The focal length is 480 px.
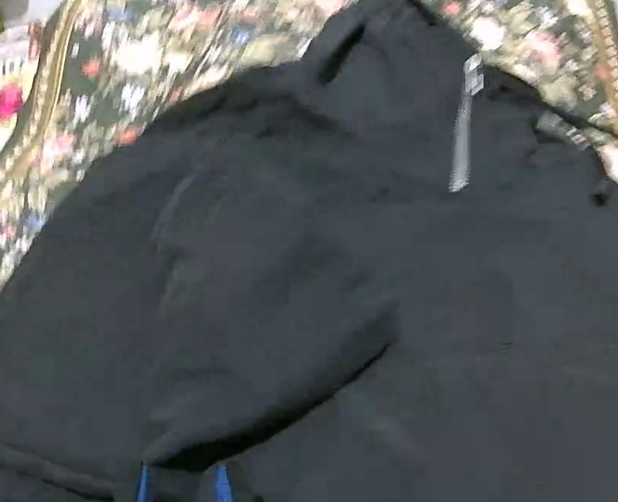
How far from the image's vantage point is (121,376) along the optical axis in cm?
19.4

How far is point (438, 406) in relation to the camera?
171 millimetres

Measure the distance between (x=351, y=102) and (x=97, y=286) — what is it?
177 millimetres

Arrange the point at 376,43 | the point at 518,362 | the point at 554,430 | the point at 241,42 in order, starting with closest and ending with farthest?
the point at 554,430 → the point at 518,362 → the point at 376,43 → the point at 241,42

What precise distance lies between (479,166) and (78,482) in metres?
0.254

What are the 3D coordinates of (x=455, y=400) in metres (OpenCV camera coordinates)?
(0.059, 0.053, 0.172)

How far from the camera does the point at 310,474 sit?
0.152m

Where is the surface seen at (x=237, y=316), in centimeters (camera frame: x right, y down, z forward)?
(-2.4, 2.2, 15.6)

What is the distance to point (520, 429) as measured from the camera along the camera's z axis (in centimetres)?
15.9

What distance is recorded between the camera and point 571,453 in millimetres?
150

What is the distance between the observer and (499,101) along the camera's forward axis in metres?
0.299

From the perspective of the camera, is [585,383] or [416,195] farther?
[416,195]

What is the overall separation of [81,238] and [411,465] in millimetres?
224

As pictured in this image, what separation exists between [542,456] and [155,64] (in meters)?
0.464

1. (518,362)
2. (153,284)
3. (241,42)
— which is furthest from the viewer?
(241,42)

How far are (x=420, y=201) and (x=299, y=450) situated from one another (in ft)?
0.453

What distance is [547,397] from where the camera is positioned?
169mm

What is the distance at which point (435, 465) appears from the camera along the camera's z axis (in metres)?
0.151

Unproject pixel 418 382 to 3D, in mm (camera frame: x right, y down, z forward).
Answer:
(45, 49, 180)

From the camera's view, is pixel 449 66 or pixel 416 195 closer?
pixel 416 195

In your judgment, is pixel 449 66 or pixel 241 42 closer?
pixel 449 66

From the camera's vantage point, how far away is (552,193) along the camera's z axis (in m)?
0.244

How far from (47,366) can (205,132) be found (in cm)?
16.7
